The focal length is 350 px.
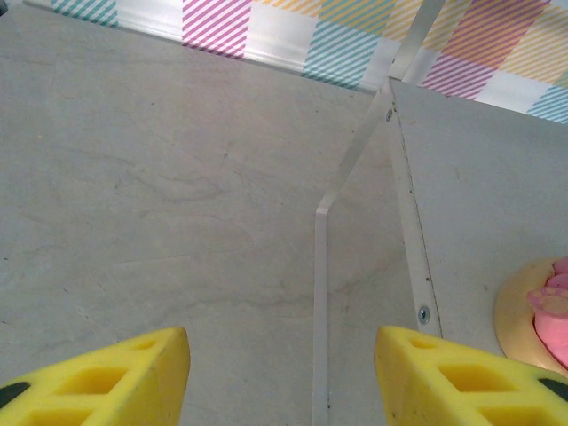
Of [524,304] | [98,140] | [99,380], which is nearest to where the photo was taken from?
[99,380]

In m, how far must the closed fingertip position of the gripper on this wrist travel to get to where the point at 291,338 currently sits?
0.20

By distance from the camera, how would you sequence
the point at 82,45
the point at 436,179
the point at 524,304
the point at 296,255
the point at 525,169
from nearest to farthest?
1. the point at 524,304
2. the point at 436,179
3. the point at 525,169
4. the point at 296,255
5. the point at 82,45

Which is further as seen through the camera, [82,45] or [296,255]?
[82,45]

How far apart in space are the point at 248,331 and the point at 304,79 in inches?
14.53

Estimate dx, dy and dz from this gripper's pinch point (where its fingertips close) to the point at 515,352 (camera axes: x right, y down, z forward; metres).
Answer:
(0.087, 0.016, 0.035)

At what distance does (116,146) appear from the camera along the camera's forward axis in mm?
355

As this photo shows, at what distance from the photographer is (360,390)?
0.27 metres

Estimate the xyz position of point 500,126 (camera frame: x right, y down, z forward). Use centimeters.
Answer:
(14.6, -5.8, 22.9)

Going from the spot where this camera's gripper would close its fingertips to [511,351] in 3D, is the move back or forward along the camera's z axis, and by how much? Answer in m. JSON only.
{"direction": "forward", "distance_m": 0.037}

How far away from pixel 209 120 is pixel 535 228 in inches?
13.22

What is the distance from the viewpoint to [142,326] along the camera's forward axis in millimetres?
262

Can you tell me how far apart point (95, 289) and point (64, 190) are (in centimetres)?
10.5

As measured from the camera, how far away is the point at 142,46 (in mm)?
462

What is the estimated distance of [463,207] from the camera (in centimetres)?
17.6

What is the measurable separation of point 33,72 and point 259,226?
0.32 m

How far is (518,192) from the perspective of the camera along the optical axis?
193 mm

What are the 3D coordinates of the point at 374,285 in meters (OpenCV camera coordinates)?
(0.090, 0.067, 0.328)

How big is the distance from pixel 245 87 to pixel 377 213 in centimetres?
23.8

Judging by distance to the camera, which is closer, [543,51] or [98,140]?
[98,140]

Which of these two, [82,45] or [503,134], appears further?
[82,45]

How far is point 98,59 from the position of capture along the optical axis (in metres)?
0.43

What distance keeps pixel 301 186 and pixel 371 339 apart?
0.556 ft

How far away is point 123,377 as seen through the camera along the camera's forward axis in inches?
2.56

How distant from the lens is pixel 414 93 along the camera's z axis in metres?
0.23

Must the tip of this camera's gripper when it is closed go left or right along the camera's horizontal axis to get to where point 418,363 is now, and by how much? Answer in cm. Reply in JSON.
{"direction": "right", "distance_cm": 2.7}

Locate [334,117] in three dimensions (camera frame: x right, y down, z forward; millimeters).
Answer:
(74, -129, 464)
